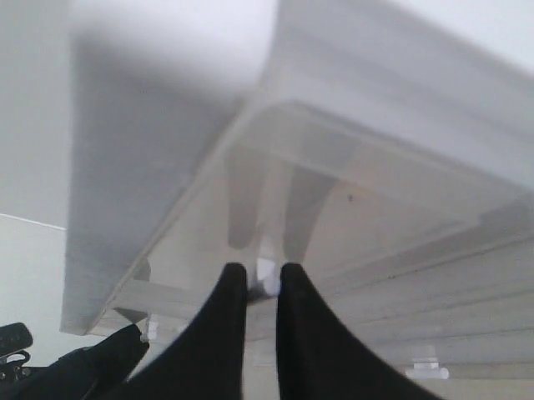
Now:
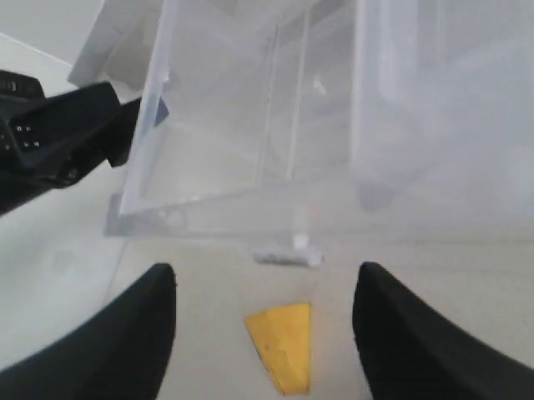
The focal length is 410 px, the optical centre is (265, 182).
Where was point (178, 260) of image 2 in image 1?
out of view
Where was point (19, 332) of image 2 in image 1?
out of view
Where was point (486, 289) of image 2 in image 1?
out of view
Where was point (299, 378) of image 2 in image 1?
out of view
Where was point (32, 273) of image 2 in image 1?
out of view
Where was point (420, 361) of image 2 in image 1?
on the gripper
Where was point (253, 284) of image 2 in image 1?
out of view
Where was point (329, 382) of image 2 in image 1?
out of view
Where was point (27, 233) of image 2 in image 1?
out of view
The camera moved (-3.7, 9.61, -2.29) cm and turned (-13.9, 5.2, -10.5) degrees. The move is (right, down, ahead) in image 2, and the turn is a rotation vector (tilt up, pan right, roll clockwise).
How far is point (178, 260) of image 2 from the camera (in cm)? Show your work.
Match in image 1: out of view, so can't triangulate
Depth ≈ 63.6 cm
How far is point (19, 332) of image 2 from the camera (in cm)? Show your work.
Match in image 1: out of view, so can't triangulate
Depth ≈ 79.6 cm
